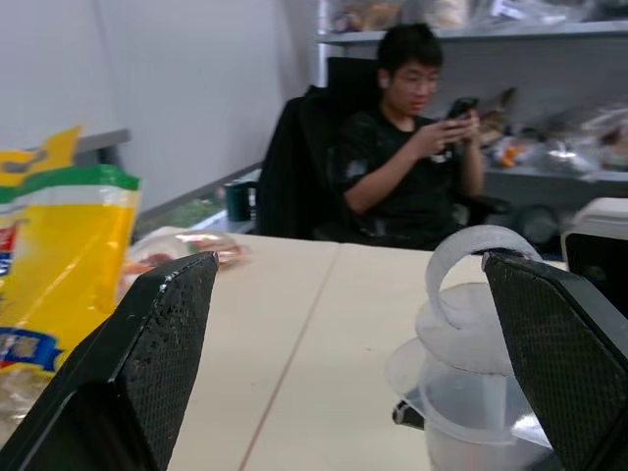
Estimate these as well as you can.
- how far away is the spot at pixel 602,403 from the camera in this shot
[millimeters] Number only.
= 62
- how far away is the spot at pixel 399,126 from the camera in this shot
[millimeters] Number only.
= 1243
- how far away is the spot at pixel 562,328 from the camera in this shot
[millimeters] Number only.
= 71
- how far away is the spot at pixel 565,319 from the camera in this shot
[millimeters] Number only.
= 71
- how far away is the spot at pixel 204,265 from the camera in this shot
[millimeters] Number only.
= 94
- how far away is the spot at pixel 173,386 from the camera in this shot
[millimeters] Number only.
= 72
